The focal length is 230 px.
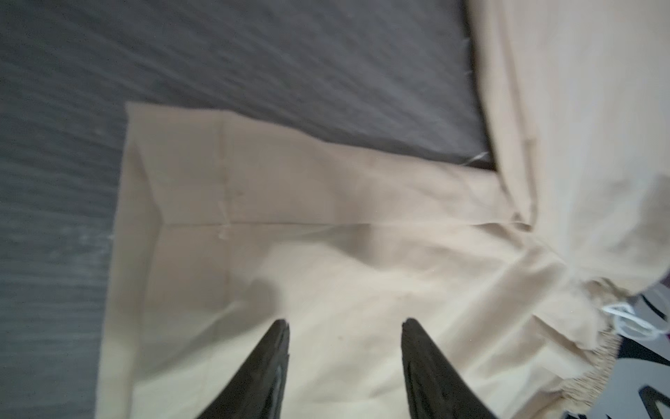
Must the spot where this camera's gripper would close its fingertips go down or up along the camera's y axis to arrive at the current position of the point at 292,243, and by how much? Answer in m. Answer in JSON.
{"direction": "up", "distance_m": 0.034}

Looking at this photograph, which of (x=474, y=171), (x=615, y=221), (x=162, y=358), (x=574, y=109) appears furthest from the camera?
(x=615, y=221)

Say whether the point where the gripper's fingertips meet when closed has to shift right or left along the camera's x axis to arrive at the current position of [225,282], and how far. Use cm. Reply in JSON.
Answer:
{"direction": "left", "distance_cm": 4.5}

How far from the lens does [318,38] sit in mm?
80

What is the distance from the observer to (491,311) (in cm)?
17.5

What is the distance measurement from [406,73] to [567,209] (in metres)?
0.17

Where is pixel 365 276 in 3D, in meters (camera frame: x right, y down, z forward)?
(0.012, 0.035, 0.119)

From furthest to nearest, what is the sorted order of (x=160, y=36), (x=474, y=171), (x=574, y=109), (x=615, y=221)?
(x=615, y=221), (x=574, y=109), (x=474, y=171), (x=160, y=36)

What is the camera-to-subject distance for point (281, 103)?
0.08 meters

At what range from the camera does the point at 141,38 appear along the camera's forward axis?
0.06 meters

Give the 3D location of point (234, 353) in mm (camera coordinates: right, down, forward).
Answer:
(-47, 62, 103)

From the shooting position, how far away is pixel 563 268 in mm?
191

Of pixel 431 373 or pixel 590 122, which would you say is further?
pixel 590 122

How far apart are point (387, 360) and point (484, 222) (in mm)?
97

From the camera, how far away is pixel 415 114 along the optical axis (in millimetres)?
105

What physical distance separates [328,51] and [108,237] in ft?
0.30

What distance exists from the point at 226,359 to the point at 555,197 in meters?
0.22

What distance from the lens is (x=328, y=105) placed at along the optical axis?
89mm

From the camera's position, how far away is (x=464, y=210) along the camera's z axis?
0.13 meters

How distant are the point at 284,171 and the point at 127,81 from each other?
0.161 feet

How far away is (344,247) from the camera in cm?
11.1

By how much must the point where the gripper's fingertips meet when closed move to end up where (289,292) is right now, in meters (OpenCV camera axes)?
(-0.023, -0.012, 0.012)

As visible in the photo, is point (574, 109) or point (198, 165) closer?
point (198, 165)

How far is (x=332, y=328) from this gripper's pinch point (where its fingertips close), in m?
0.03

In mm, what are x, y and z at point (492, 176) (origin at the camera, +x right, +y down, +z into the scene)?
(86, -13, 134)

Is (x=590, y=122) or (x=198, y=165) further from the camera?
(x=590, y=122)
